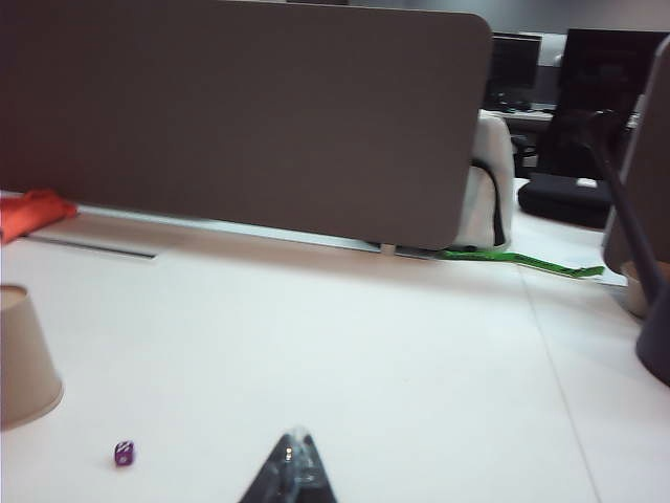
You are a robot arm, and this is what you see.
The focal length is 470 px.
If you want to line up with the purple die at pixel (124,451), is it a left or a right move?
left
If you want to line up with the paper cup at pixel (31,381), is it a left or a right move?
left
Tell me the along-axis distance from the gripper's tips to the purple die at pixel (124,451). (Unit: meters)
0.149 meters
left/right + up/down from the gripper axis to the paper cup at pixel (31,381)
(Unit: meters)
0.235 meters left / 0.199 meters down
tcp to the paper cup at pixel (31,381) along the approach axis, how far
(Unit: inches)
7.7 inches
